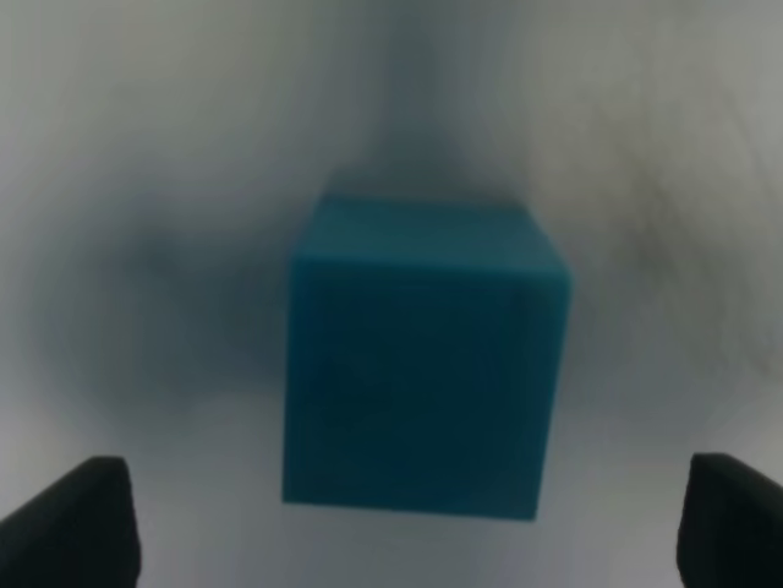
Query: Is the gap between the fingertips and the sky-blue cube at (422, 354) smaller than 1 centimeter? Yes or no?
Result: No.
